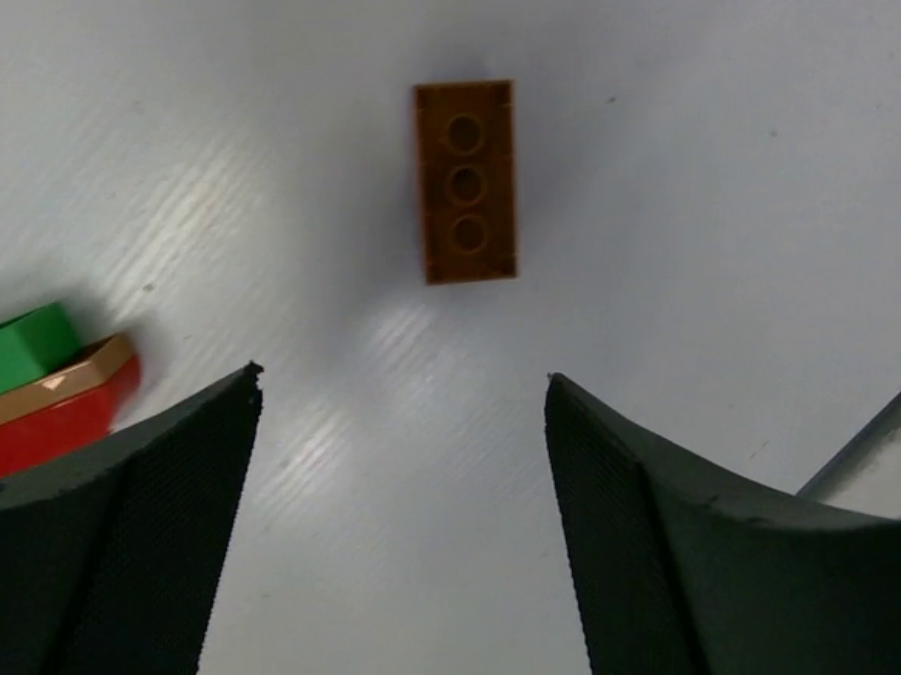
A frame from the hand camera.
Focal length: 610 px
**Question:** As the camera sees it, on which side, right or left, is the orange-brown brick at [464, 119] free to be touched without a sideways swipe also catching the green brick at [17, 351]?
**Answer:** Right

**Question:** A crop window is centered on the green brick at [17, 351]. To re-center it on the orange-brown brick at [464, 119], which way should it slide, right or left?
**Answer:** Right

